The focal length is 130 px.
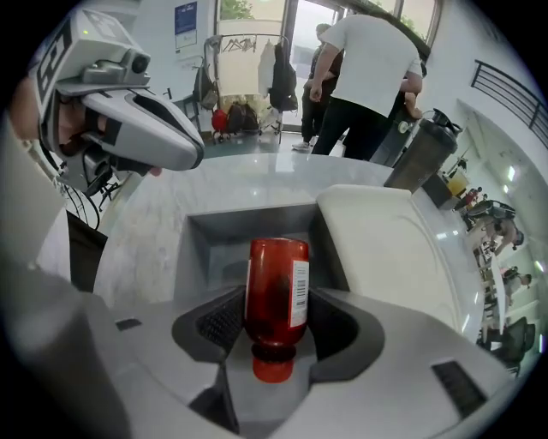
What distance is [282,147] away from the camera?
6.374 feet

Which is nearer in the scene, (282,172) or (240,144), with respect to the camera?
(282,172)

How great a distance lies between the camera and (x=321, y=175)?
25.9 centimetres

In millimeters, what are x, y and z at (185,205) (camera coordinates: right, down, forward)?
(-149, -27, 186)

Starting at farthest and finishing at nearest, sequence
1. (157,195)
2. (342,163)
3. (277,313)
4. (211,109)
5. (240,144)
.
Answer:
(240,144) > (211,109) > (342,163) > (157,195) > (277,313)

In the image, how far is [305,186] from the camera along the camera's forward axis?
0.767 ft

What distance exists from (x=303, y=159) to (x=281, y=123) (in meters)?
2.01

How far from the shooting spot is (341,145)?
225.6 centimetres

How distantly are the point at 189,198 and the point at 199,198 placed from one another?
20 millimetres

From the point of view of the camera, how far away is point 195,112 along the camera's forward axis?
1.31 meters

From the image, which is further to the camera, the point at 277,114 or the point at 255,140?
the point at 255,140

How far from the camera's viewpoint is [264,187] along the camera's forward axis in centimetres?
22.2

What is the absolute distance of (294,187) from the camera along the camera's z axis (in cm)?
22.9

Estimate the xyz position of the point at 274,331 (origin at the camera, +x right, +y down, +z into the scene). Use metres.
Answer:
(-0.001, 0.068, 0.066)

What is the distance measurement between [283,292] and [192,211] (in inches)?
7.22

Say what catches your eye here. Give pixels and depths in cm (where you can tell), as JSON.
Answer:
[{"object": "small red bottle", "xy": [276, 287], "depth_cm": 7.5}, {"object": "open grey box", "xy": [224, 232]}]

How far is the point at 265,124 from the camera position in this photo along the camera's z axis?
1708 millimetres
